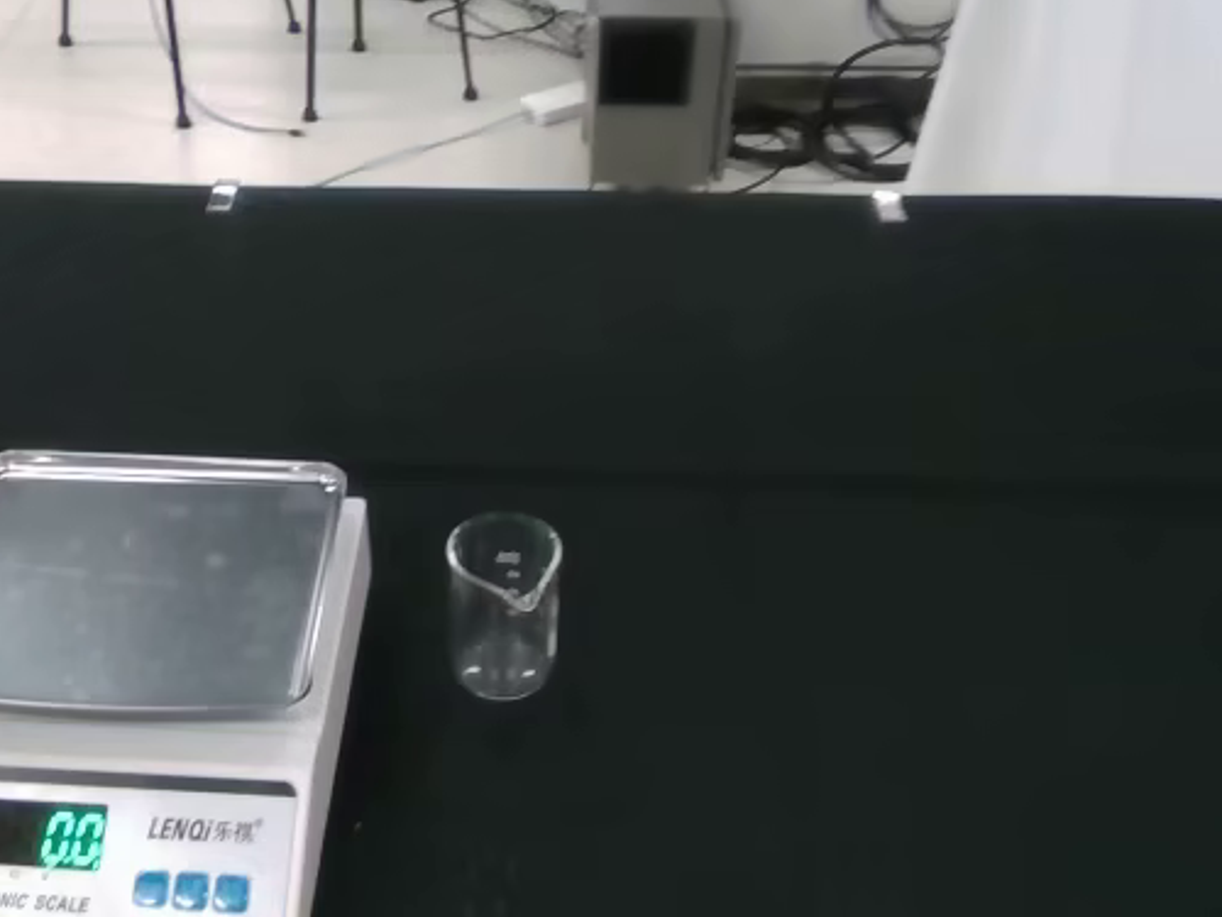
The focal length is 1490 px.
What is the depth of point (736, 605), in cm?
76.9
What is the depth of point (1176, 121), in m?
1.390
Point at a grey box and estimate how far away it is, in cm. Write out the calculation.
Location: (658, 55)
Opposite edges: (585, 56), (736, 56)
Apparent size = 736 - 585 = 151 px
Actual size ≈ 23.4 cm
Depth = focal length × actual size / apparent size = 1490 × 23.4 / 151 = 230.9 cm
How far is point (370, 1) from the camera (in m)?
3.294
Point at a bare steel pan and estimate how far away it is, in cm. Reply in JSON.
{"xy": [120, 575], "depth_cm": 67.7}
